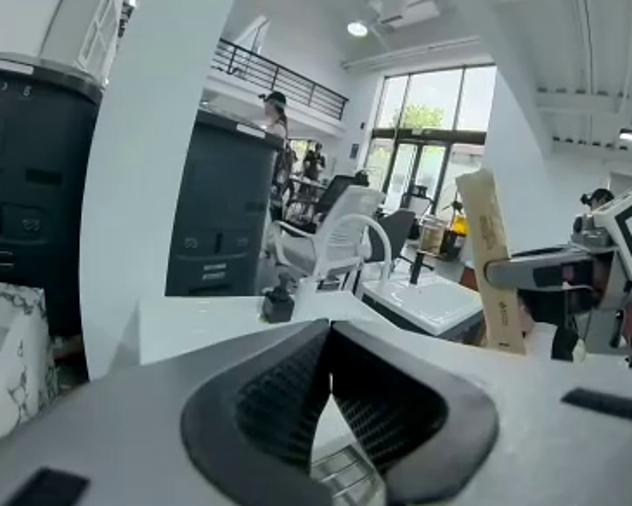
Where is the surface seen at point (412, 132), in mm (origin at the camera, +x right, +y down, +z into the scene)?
(2410, -2896, 5698)

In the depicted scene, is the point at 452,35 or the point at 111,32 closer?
the point at 111,32

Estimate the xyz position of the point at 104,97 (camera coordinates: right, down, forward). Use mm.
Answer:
(-448, -298, 395)

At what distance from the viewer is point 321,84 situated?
6052 millimetres

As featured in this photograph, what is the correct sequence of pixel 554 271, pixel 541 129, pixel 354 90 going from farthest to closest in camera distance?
1. pixel 354 90
2. pixel 541 129
3. pixel 554 271

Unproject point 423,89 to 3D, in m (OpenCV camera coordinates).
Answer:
(2.719, -3.998, 5.371)

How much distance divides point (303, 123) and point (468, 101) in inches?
161.97

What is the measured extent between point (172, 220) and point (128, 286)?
20.3 centimetres

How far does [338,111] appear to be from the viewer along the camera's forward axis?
6.750 metres

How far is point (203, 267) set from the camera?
1008mm

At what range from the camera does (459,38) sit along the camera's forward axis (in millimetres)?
3766

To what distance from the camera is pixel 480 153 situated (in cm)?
461.0

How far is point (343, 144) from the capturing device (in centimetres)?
698.3

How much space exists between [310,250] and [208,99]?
5532 mm

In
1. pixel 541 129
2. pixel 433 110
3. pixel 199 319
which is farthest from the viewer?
pixel 433 110

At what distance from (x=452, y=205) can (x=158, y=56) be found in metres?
5.256

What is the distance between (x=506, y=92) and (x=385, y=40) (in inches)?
136.23

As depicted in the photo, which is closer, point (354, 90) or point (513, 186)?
point (513, 186)

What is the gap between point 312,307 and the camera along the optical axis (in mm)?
837

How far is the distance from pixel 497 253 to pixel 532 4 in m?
2.412

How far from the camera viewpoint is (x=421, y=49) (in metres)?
4.561

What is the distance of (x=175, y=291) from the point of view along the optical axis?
3.119 feet

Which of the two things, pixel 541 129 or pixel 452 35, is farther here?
pixel 452 35
